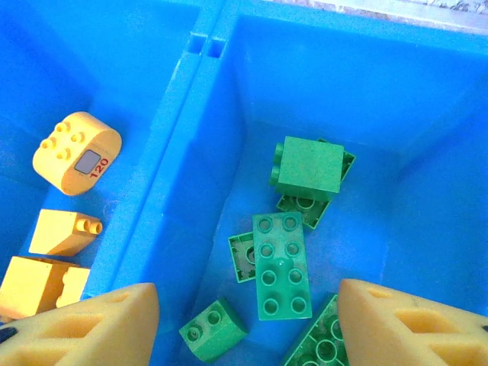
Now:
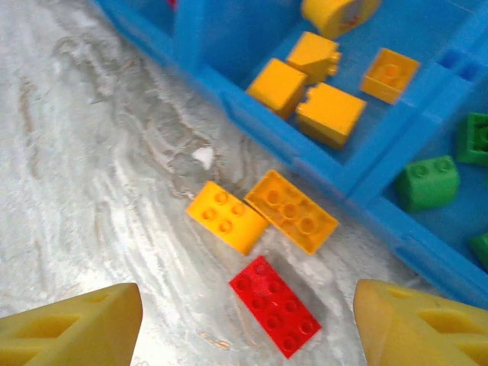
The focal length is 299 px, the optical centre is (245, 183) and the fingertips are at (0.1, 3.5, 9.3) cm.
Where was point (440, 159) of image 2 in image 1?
[210, 309]
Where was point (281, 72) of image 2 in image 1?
[25, 273]
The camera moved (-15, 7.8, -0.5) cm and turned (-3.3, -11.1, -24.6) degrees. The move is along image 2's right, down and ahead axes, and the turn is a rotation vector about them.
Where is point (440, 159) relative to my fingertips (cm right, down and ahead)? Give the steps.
Same point in image 1: (210, 309)
Lens distortion: small
Corrected for the turn = (210, 309) rotated by (3.3, 11.1, 24.6) degrees = (223, 275)
Disparity in x = 223 - 440 = -217 px
Pixels from centre = 223 - 245 = -22 px
Depth = (focal length × move right - pixels from centre × move ahead) / disparity = (299 × (-15) - (-22) × (-0.5)) / (-217) = (-4485 - 11) / (-217) = -4496 / (-217) = 20.7 cm
Right of the camera ≈ 13.7 cm
Down from the camera ≈ -1.7 cm
Offset = (right, down, depth) - fingertips = (13.7, -1.7, 20.7) - (0.1, 3.5, 9.3) = (13.6, -5.2, 11.4) cm
If I closed now, would that point be between the fingertips? no
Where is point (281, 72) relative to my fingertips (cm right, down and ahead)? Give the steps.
Same point in image 1: (25, 273)
Lens distortion: small
Corrected for the turn = (25, 273) rotated by (3.3, 11.1, 24.6) degrees = (93, 170)
Disparity in x = 93 - 281 = -188 px
Pixels from centre = 93 - 245 = -152 px
Depth = (focal length × move right - pixels from centre × move ahead) / disparity = (299 × (-15) - (-152) × (-0.5)) / (-188) = (-4485 - 76) / (-188) = -4561 / (-188) = 24.3 cm
Right of the camera = (x - centre x) × depth / focal length = (281 - 245) × 24.3 / 299 = 2.9 cm
Down from the camera = (y - centre y) × depth / focal length = (72 - 183) × 24.3 / 299 = -9.0 cm
Offset = (right, down, depth) - fingertips = (2.9, -9.0, 24.3) - (0.1, 3.5, 9.3) = (2.8, -12.5, 15.0) cm
If I closed now, would that point be between the fingertips? no
